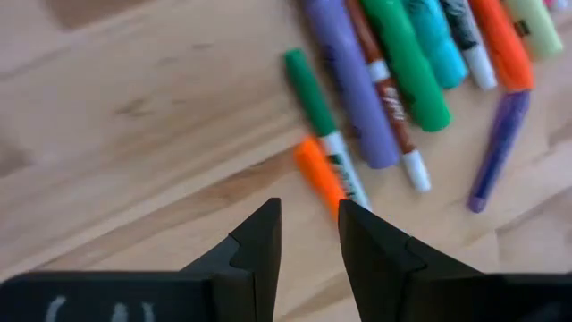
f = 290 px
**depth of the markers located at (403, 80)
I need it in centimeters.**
roughly 16.6 cm

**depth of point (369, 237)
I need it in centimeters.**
roughly 7.7 cm

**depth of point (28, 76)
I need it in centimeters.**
roughly 12.6 cm

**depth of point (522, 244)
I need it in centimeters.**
roughly 25.7 cm

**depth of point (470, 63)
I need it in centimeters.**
roughly 18.5 cm

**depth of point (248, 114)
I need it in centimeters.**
roughly 15.7 cm

